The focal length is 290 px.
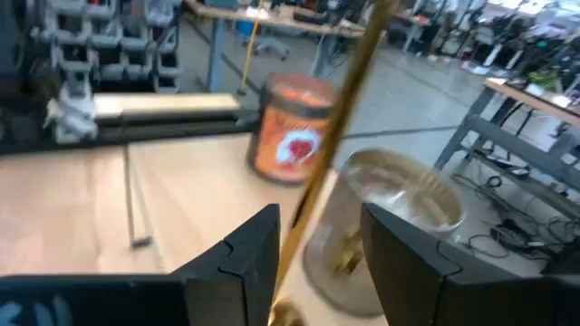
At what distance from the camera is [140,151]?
0.274 m

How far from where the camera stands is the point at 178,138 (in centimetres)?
55.1

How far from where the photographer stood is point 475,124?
224.6cm

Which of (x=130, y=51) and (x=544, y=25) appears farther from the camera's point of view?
(x=544, y=25)

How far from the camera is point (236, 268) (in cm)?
6.0

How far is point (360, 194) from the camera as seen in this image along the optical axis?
16.3 cm

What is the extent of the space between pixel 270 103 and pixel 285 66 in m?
3.426

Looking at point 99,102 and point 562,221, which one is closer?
point 99,102

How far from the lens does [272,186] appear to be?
281 millimetres

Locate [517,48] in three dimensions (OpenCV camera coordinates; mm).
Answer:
(3498, -1805, 4504)

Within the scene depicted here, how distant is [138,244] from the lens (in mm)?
360

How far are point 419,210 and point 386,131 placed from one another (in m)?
2.862

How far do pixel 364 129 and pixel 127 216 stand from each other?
8.532ft

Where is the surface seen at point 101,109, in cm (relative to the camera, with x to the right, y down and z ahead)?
(-35.4, -10.3, 54.1)

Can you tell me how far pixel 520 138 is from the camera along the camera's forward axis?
2066mm

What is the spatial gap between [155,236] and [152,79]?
2.060 m

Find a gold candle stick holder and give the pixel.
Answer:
(340, 128)

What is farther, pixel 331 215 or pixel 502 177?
pixel 502 177
